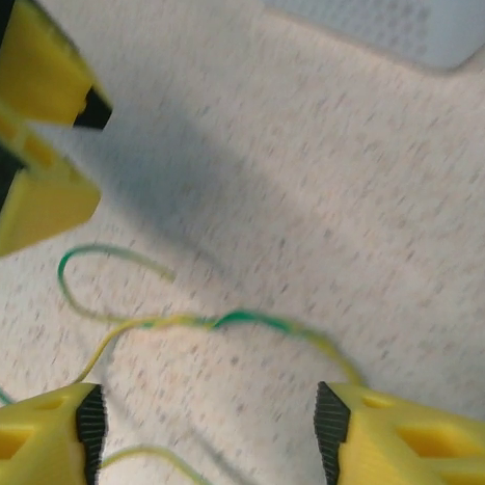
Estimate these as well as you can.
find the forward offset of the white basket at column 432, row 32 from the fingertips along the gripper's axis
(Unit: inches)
8.2 in
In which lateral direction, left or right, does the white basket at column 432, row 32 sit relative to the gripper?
right
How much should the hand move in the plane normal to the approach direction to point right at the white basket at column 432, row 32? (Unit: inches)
right by 5.3 in, up by 3.3 in
